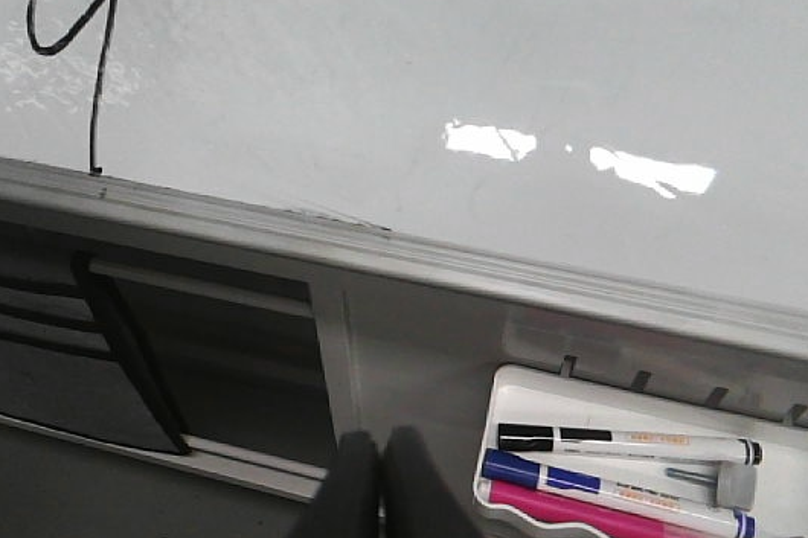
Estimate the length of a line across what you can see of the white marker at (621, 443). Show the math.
True span ~ 14.6 cm
Endpoints: (498, 436), (762, 452)
Span in pixels = sqrt((762 - 498)**2 + (452 - 436)**2) = 264 px
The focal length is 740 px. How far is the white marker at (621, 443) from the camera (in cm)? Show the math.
Depth = focal length * true span / span in pixels = 740 * 14.6 / 264 = 40.9 cm
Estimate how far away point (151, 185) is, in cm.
33.9
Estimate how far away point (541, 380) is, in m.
0.43
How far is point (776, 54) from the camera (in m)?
0.27
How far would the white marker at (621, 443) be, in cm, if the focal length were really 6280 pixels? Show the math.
Depth = focal length * true span / span in pixels = 6280 * 14.6 / 264 = 347.3 cm
